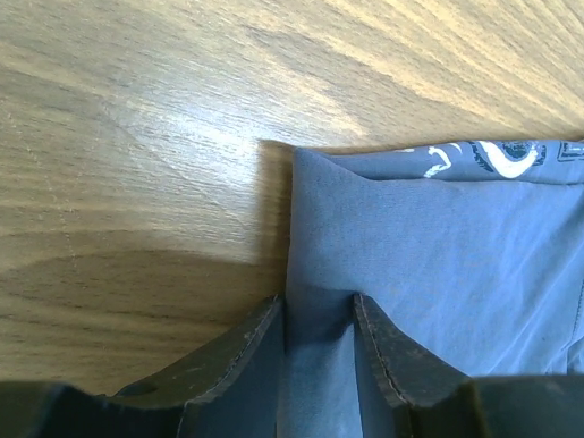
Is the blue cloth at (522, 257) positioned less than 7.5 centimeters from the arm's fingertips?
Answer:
Nope
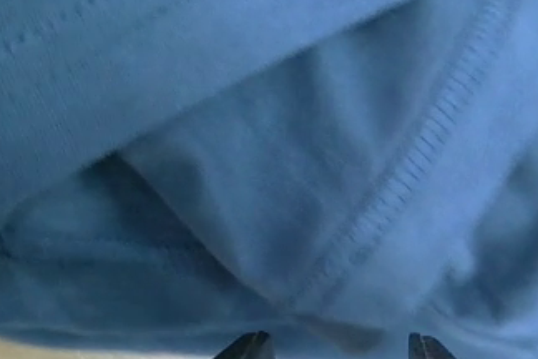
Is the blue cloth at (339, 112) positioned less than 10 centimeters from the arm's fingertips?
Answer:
Yep
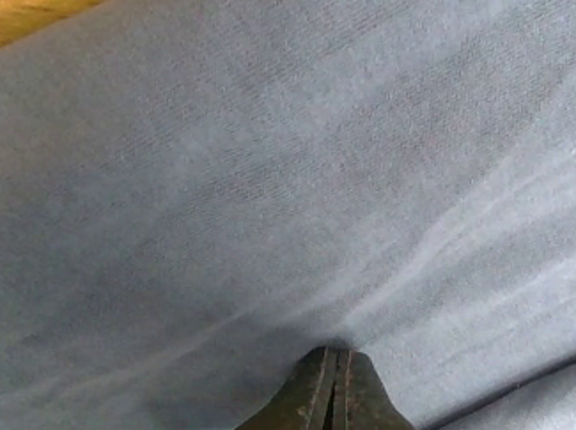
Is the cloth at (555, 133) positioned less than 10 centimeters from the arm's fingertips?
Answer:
Yep
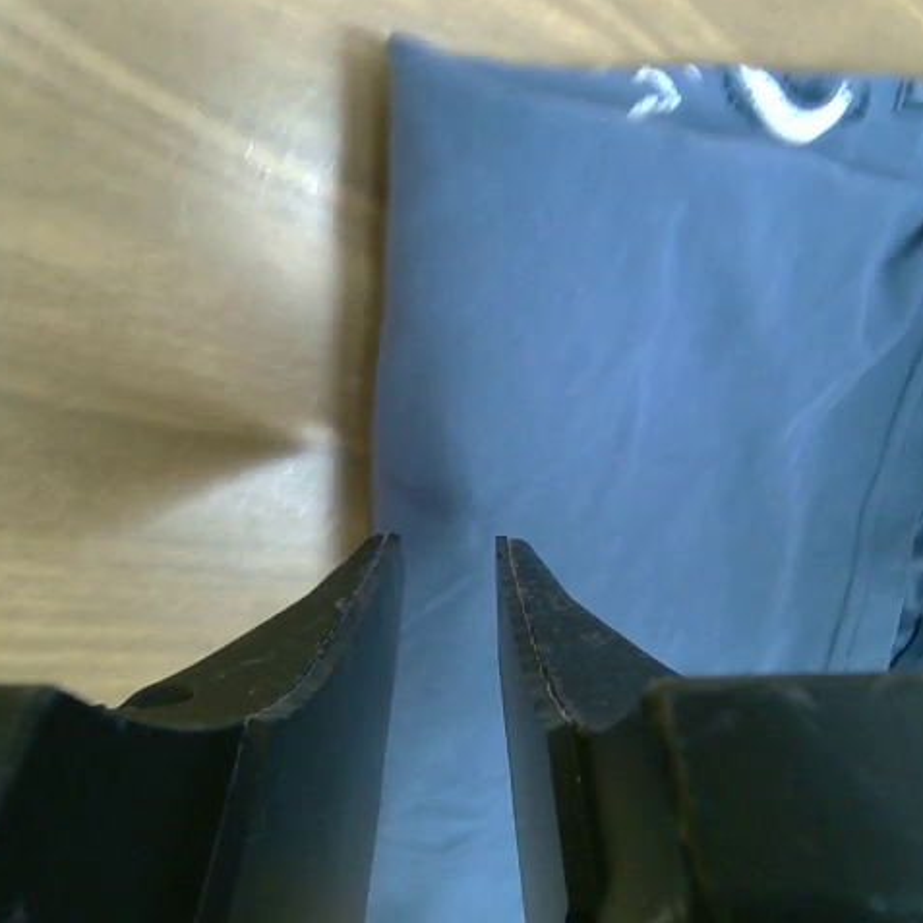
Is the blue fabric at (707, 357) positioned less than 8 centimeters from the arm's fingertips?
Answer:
Nope
